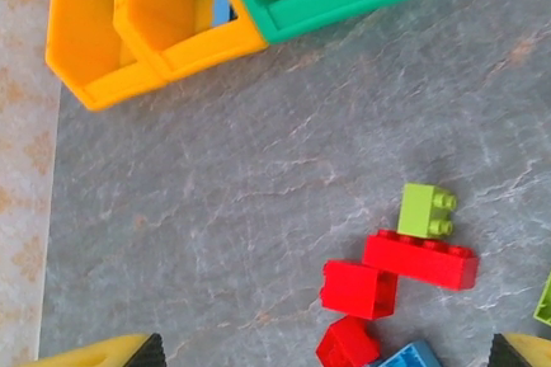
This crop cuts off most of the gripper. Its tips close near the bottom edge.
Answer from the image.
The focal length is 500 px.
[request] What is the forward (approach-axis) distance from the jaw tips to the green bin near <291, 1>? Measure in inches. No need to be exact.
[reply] 12 in.
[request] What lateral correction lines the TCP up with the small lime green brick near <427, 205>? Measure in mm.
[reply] Close to 62 mm right.
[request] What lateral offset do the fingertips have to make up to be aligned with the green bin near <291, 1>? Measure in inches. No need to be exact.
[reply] Looks like 1 in left.
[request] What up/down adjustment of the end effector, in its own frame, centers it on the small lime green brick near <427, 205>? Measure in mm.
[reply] Move the gripper 77 mm down.
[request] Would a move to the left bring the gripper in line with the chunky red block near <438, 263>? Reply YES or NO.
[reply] NO
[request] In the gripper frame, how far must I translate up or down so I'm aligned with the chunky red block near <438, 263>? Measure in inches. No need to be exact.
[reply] It's 4 in down in the gripper's frame.
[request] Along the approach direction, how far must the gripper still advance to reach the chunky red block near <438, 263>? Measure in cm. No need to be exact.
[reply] Close to 17 cm.
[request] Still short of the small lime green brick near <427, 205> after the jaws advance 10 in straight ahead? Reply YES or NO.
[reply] NO
